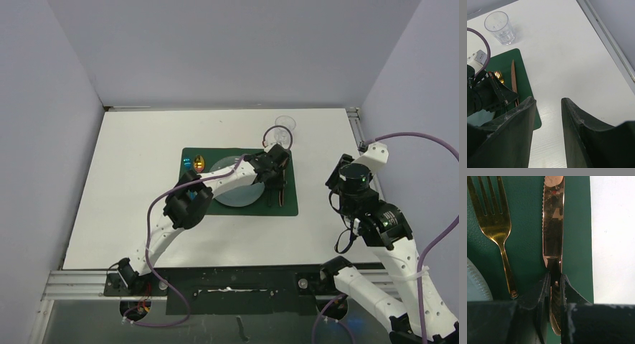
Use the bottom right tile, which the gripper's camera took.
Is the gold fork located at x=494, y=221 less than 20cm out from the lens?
yes

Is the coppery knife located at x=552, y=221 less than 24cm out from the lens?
yes

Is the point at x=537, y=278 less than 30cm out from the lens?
yes

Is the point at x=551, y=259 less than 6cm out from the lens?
no

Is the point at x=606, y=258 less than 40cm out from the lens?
yes

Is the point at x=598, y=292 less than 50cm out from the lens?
yes

